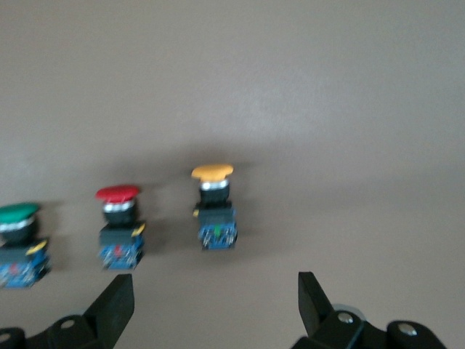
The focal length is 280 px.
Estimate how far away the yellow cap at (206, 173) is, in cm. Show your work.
Real size ≈ 3.9 cm
Endpoints: (191, 174), (232, 172)
Size in the image = √((232 − 191)² + (174 − 172)²) = 41 px
Distance = focal length × real size ÷ size in the image = 280 × 3.9 ÷ 41 = 26.6 cm
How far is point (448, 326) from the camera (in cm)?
31.4
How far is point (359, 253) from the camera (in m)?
0.302
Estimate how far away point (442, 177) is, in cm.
29.2
